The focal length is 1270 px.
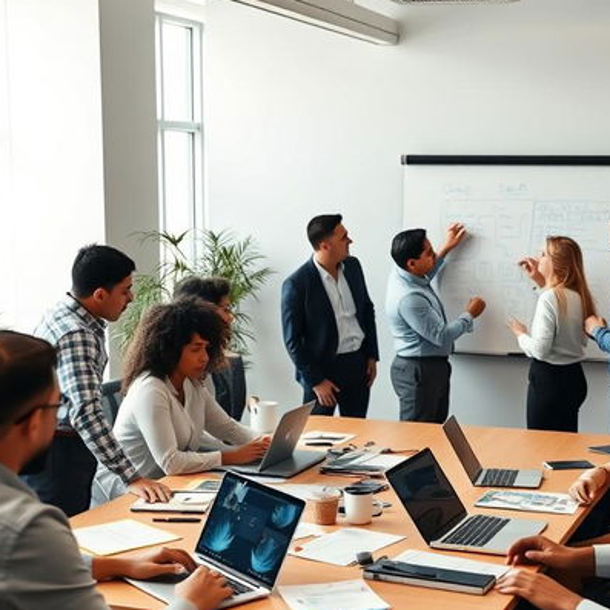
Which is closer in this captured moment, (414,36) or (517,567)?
(517,567)

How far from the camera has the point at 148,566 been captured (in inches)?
118

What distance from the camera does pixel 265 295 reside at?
8086 mm

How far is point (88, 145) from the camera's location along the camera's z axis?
6.90 metres

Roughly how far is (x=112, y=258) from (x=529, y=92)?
3.72 m

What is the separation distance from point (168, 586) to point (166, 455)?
1.25 m

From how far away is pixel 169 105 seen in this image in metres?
9.27

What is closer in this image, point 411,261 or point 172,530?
point 172,530

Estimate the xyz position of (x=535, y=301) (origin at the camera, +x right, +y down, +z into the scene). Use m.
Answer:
(1.36, -0.02, 7.44)

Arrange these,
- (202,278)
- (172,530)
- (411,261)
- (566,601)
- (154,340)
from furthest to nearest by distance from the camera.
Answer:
(411,261)
(202,278)
(154,340)
(172,530)
(566,601)

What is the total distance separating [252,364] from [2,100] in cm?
229

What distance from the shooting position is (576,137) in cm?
733

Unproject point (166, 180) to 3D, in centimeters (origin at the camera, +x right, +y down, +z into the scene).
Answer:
(-100, -90, 927)

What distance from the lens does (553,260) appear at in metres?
6.45

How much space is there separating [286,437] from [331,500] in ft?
2.38

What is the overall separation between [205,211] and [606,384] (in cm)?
355

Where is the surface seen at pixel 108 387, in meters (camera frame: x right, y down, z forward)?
(-0.72, 0.30, 4.66)

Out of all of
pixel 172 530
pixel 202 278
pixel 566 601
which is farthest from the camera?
pixel 202 278

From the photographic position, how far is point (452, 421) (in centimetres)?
409

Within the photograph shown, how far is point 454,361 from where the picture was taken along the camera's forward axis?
7736mm

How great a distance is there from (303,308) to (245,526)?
3.54 meters

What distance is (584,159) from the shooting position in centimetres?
724

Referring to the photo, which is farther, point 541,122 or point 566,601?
point 541,122
